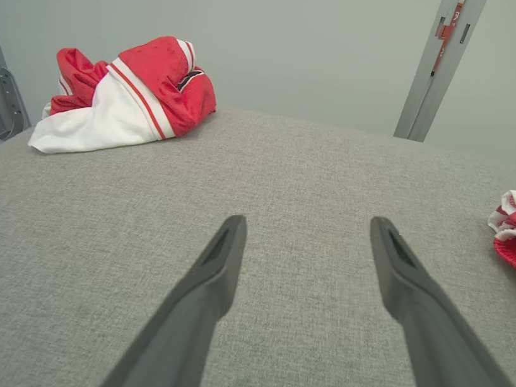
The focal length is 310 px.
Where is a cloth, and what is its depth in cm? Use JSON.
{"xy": [134, 101], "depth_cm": 30.6}
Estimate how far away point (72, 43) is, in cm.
67.7
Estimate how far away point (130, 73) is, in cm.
31.3
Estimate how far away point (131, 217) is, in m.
0.223
